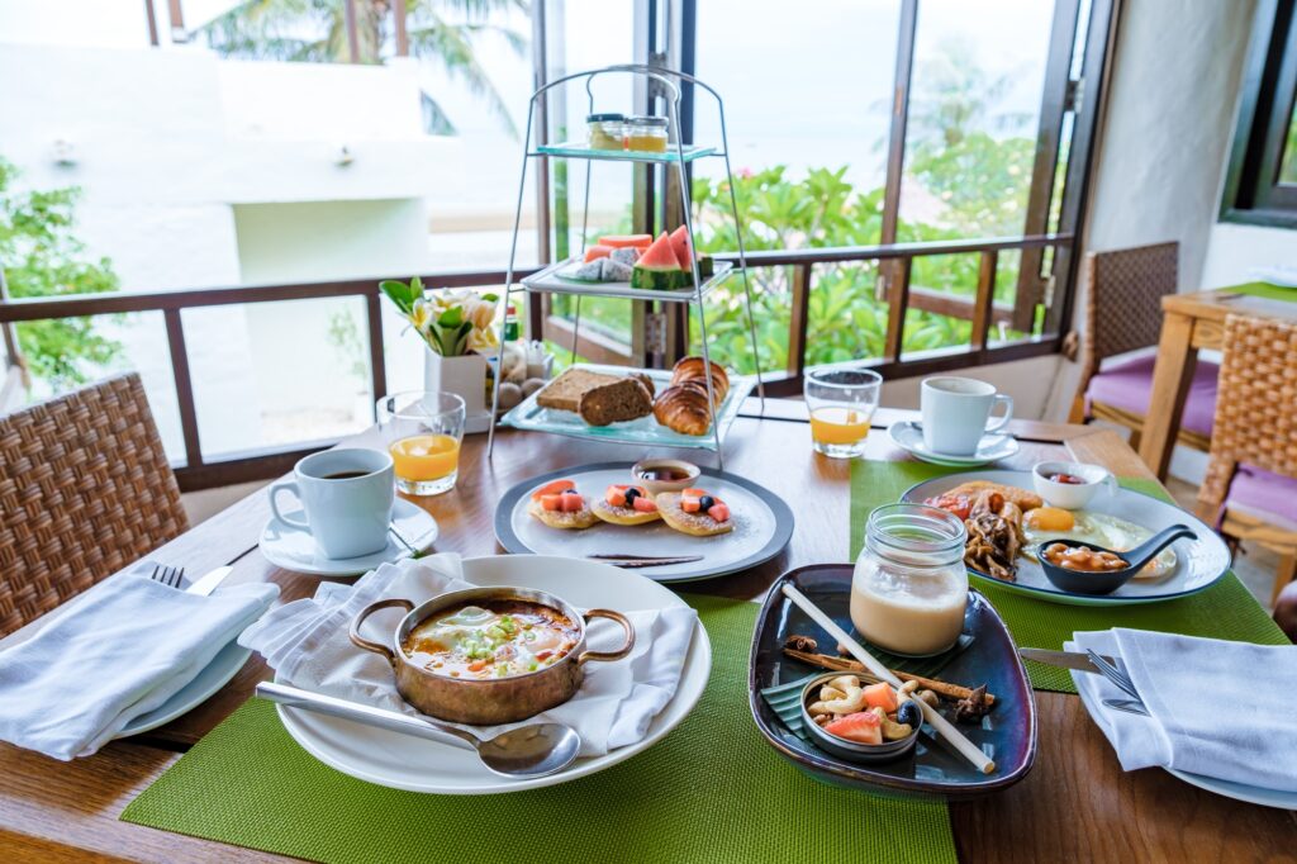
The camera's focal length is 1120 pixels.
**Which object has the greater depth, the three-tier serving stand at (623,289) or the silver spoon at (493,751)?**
The more distant is the three-tier serving stand.

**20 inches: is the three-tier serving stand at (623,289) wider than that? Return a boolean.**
False

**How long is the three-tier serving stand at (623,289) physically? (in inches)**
16.1 inches, roughly.

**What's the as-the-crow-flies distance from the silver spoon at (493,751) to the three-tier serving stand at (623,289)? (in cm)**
Straight line: 64.3 centimeters.

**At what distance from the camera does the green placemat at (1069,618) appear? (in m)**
Maybe 0.875 meters.

